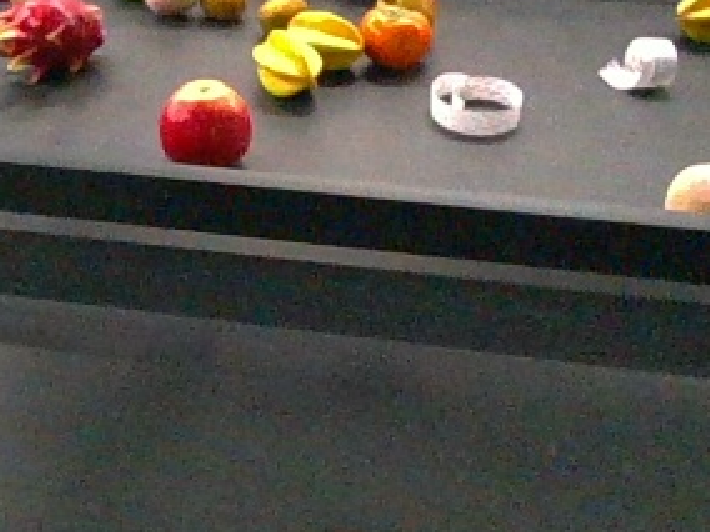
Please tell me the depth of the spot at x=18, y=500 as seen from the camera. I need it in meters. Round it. Roughly 0.65 meters from the viewpoint.
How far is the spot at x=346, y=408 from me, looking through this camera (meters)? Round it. 0.74 meters.
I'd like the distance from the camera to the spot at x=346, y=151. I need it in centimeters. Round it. It's about 106 centimeters away.
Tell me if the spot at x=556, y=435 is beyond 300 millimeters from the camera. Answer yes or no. Yes
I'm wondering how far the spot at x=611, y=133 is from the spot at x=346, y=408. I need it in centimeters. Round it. Best guess: 54 centimeters.
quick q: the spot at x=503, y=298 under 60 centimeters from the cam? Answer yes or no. No
